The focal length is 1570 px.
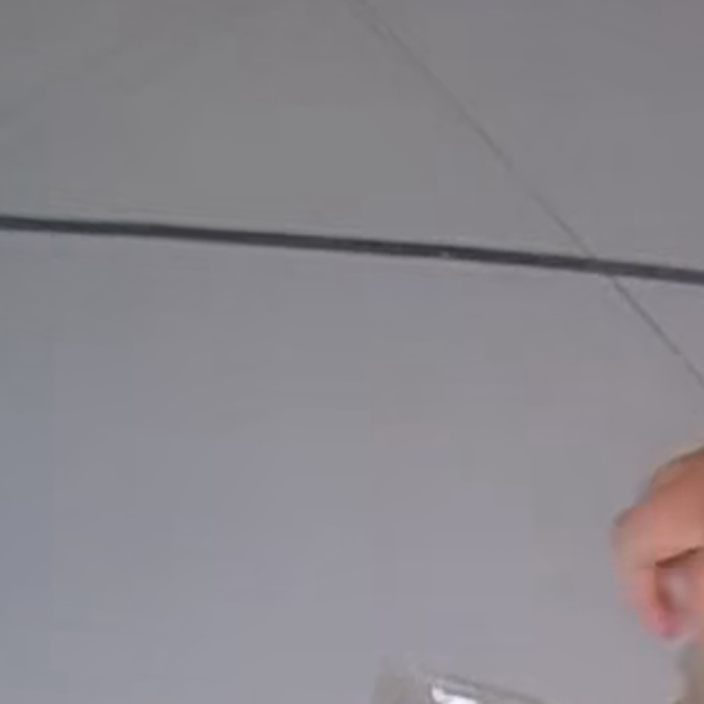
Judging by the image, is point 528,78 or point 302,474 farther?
point 302,474

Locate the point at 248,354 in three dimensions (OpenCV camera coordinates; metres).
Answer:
(-0.099, 0.002, 1.500)

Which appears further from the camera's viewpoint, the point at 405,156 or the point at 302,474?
the point at 302,474

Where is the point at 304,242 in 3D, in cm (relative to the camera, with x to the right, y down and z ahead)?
(-4.3, -9.8, 142.4)

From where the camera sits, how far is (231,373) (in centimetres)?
150.7

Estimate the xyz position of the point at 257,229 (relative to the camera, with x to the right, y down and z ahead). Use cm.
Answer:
(-8.5, -10.9, 141.3)

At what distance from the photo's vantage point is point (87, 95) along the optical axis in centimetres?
138.3

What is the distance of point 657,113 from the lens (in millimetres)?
1339

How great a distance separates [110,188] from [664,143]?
483mm

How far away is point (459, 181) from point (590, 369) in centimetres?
24.2

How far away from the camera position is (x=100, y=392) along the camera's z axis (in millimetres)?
1512

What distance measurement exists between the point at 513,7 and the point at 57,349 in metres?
0.534

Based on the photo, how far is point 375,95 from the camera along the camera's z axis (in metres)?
1.345

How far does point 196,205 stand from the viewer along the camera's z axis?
1.403m

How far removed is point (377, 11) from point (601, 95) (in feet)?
0.662

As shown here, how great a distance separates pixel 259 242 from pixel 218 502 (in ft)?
0.965

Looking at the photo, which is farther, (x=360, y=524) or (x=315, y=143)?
(x=360, y=524)

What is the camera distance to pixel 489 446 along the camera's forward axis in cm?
156.0

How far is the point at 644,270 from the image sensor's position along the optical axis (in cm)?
142.3

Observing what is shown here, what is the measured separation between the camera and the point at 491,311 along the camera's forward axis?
1.469 metres

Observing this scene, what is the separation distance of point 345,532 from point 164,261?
0.351 metres
